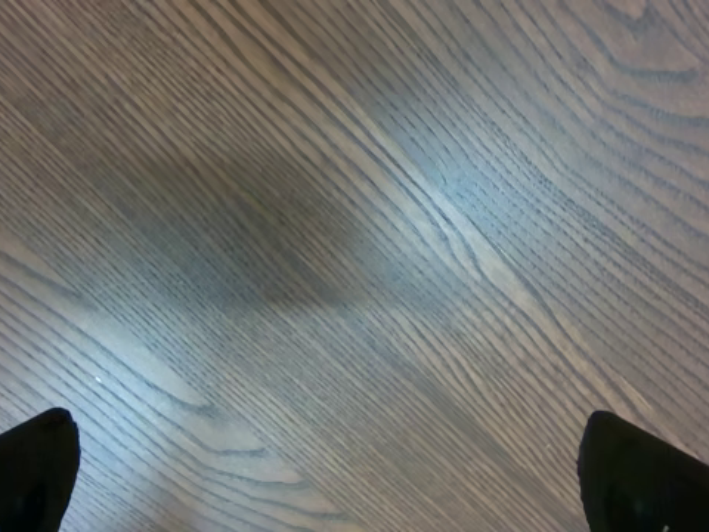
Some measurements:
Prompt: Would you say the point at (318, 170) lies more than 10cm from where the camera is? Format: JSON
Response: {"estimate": true}

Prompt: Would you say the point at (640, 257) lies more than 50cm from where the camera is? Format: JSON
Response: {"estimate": false}

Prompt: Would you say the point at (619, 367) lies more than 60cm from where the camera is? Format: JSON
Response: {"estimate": false}

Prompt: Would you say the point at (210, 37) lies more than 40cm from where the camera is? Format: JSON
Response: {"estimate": false}

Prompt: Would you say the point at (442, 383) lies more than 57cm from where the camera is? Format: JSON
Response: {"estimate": false}

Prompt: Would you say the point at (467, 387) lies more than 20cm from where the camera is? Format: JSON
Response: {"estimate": true}

